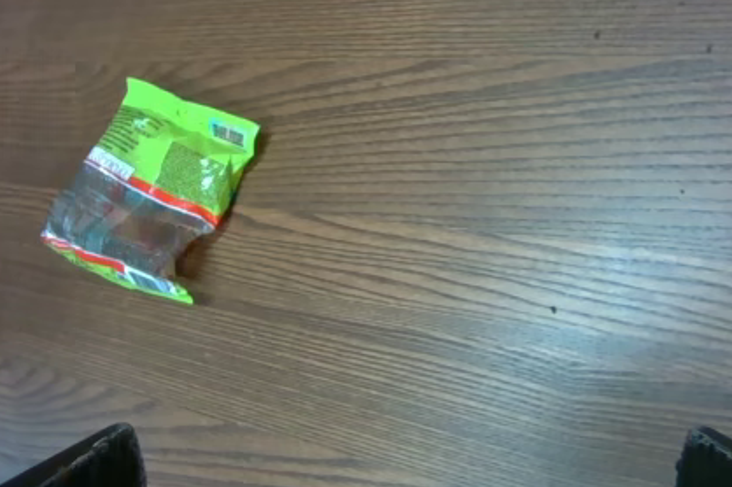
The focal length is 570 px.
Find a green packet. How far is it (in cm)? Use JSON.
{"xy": [144, 200], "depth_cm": 44.6}
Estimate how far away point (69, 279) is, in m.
0.506
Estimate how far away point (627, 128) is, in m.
0.355
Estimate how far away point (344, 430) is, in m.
0.394
